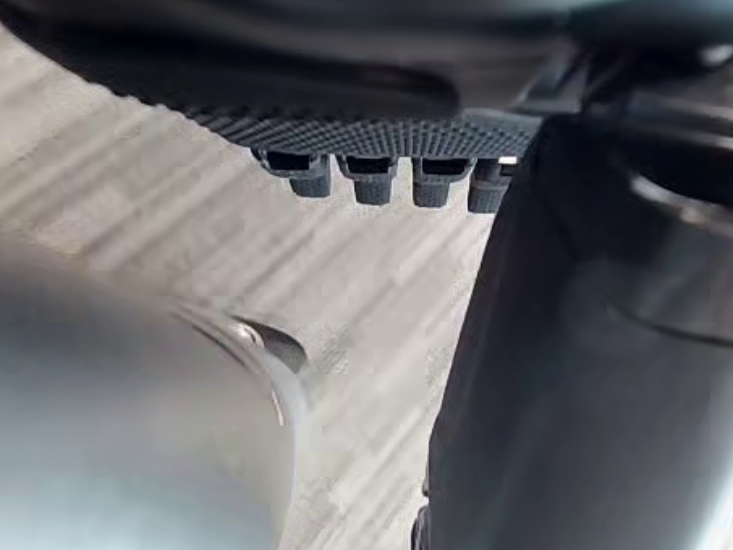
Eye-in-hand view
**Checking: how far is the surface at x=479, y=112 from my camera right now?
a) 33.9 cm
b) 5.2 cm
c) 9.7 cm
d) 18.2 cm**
b) 5.2 cm

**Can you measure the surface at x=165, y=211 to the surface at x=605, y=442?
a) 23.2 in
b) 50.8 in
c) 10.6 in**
a) 23.2 in

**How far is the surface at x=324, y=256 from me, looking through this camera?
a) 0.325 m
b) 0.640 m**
b) 0.640 m

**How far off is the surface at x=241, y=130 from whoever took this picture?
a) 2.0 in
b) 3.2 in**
b) 3.2 in

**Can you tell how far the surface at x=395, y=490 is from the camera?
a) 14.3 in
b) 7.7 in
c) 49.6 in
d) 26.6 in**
d) 26.6 in

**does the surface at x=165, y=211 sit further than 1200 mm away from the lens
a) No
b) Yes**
a) No

